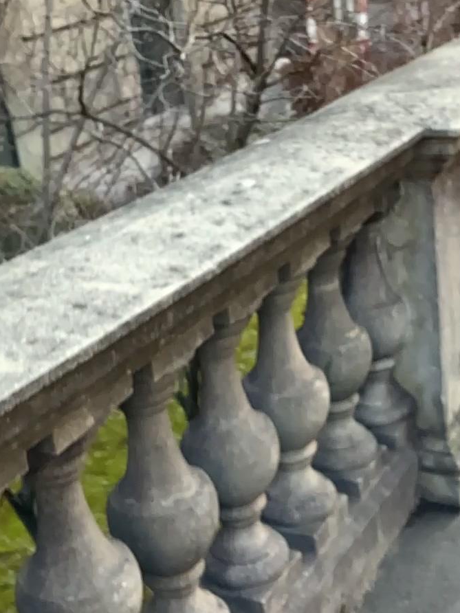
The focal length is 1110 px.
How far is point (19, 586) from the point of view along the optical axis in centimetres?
174

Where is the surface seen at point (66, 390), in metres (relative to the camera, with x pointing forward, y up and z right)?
(1.44, -0.11, -0.21)

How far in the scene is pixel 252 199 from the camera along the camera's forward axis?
6.55 feet

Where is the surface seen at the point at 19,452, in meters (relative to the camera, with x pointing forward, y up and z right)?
(1.43, -0.19, -0.27)

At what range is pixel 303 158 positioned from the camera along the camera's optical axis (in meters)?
2.25

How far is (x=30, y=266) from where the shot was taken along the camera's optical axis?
1.73 metres

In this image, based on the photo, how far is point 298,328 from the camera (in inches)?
95.8

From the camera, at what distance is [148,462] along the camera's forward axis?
190cm

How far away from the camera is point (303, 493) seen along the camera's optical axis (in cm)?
245

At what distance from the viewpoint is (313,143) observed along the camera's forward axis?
7.77 feet

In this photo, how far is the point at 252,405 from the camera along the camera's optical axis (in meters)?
2.30
